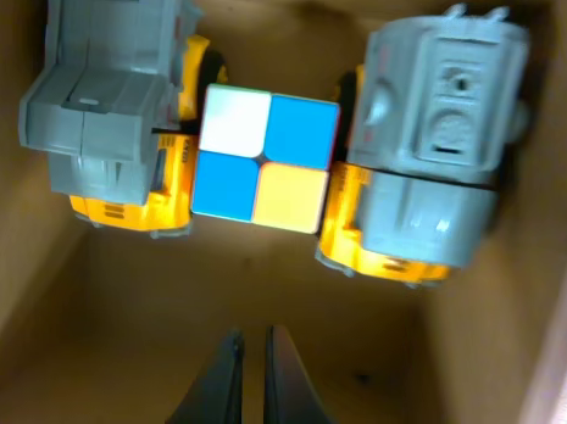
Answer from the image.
How far should the jaws open to grab the coloured cube near (268, 132) (centimetres)? Round it.
Answer:
5
Which of the coloured cube near (268, 132) and the box near (77, 316) is the camera farther from?
Answer:
box
